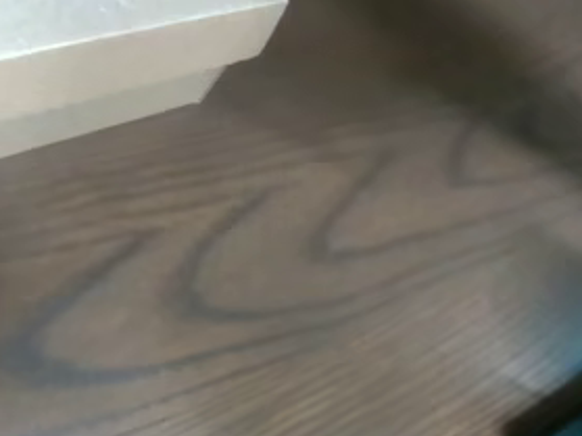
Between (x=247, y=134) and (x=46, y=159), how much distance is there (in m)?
0.128

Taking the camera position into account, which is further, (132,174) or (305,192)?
(305,192)

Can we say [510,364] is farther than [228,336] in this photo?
Yes

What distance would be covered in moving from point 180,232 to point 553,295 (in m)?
0.280

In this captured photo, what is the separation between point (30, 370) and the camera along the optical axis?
11.95 inches

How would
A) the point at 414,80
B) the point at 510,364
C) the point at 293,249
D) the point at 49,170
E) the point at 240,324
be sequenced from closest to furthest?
the point at 49,170, the point at 240,324, the point at 293,249, the point at 510,364, the point at 414,80

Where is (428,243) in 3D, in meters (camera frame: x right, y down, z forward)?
(0.087, 0.017, 0.467)

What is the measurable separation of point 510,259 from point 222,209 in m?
0.219

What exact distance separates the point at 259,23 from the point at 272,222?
0.391 feet

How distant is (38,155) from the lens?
348 millimetres

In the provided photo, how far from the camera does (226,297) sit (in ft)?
1.226

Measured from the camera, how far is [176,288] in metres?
0.360

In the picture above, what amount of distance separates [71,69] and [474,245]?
308mm

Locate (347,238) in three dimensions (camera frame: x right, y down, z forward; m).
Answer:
(0.033, 0.014, 0.433)

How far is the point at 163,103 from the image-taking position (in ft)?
1.282

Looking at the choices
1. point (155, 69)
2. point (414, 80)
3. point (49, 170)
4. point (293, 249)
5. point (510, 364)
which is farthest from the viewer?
point (414, 80)

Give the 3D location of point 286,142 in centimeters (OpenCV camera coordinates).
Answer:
(-0.5, -4.7, 43.9)

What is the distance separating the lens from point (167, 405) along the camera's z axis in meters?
0.332

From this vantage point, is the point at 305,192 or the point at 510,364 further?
the point at 510,364

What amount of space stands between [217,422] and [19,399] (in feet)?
0.336

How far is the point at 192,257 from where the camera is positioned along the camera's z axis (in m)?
0.373

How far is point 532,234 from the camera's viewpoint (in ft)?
1.709

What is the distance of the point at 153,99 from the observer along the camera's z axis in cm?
37.7
